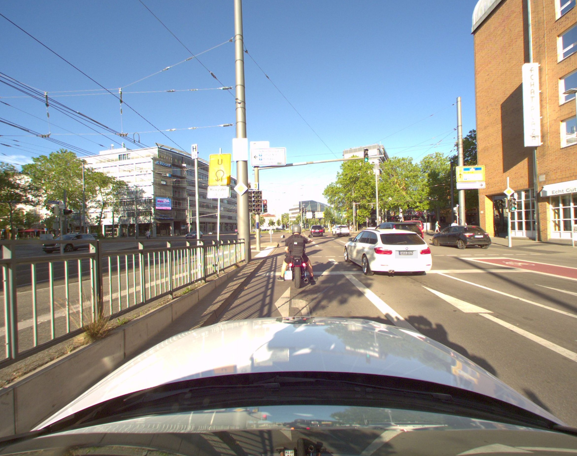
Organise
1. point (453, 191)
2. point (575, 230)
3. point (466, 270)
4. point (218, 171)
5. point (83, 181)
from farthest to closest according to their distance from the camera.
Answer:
point (83, 181) → point (453, 191) → point (575, 230) → point (466, 270) → point (218, 171)

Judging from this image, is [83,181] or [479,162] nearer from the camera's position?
[479,162]

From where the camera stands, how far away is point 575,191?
14.2 m

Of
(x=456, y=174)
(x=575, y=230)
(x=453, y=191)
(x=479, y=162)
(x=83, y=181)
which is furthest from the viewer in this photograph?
(x=83, y=181)

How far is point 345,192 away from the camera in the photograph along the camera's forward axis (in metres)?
62.5

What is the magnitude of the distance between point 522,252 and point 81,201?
2969 inches

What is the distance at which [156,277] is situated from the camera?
353cm

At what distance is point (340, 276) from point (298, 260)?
2.06m

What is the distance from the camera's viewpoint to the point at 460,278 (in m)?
6.72

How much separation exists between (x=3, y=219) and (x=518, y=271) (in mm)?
118461

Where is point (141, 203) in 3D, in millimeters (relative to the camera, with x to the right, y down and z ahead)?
(-41275, -6742, 67675)

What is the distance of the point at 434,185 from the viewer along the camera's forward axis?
155 ft

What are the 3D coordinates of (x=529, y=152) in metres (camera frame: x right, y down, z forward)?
(17.88, -5.49, 17.38)

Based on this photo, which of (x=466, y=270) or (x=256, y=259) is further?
(x=256, y=259)

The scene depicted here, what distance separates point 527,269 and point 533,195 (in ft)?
47.9

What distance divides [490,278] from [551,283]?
122 cm

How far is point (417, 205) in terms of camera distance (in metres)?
58.9

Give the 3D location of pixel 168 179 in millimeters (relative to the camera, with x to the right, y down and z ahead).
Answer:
(-35156, -13919, 70471)

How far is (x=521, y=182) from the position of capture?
18.1 m

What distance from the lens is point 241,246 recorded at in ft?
29.7

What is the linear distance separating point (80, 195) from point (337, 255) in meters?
63.6

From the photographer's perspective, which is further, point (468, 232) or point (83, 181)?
point (83, 181)

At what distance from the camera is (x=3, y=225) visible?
222 feet
